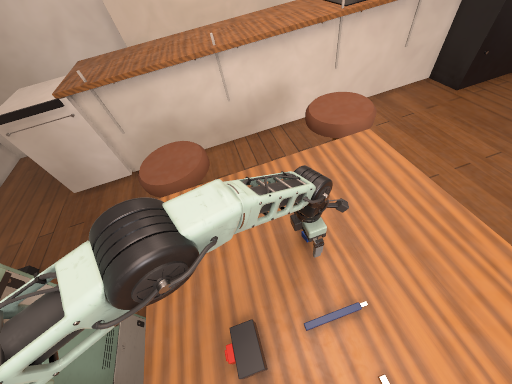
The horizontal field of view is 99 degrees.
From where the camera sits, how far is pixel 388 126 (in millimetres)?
2158

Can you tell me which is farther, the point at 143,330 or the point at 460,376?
the point at 143,330

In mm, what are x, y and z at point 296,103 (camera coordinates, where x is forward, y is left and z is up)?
(2318, -430, 939)

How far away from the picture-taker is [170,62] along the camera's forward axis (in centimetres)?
168.0

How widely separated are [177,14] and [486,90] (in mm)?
3241

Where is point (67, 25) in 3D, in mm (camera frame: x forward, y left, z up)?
(2199, 1897, 1676)

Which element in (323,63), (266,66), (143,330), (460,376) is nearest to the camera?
(460,376)

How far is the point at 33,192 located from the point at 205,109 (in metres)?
2.154

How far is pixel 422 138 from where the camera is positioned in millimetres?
1979

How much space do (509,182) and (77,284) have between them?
2.410 metres

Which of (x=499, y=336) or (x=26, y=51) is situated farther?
(x=26, y=51)

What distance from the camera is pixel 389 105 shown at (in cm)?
237.4

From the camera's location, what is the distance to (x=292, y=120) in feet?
8.057

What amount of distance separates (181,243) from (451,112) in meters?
2.879

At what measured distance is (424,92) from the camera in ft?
7.948

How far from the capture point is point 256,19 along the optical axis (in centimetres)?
202.6

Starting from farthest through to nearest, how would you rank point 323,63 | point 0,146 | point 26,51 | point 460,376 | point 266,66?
point 0,146 > point 26,51 > point 323,63 > point 266,66 > point 460,376

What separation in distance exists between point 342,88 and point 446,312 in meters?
2.352

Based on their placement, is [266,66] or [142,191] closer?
[266,66]

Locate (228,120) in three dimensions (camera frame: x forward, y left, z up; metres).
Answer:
(2.232, 0.281, 0.730)

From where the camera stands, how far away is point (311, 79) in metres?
2.177

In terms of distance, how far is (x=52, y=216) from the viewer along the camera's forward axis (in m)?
2.114

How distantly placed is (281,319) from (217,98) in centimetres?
195.1
